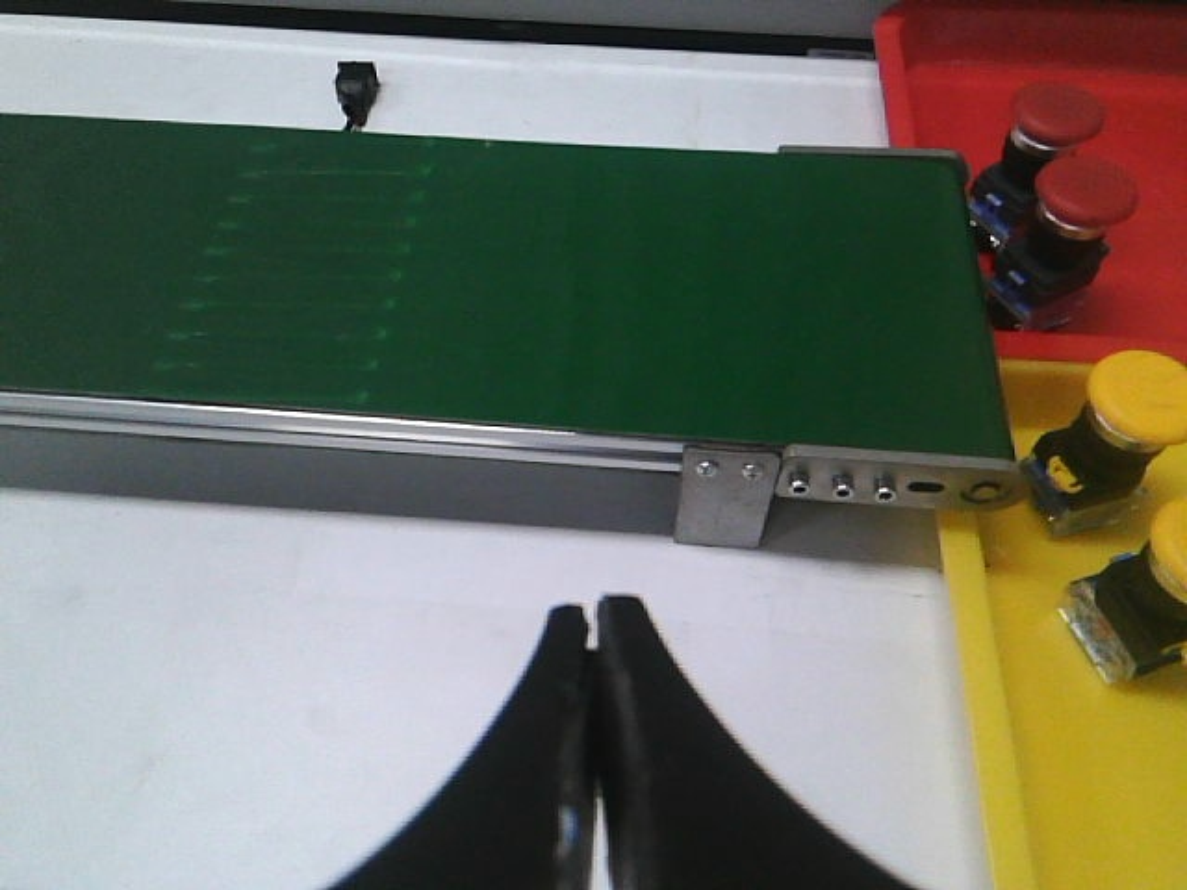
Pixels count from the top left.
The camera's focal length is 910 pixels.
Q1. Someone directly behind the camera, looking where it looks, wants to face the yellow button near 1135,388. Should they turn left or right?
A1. right

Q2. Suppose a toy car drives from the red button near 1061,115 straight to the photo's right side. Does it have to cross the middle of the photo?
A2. no

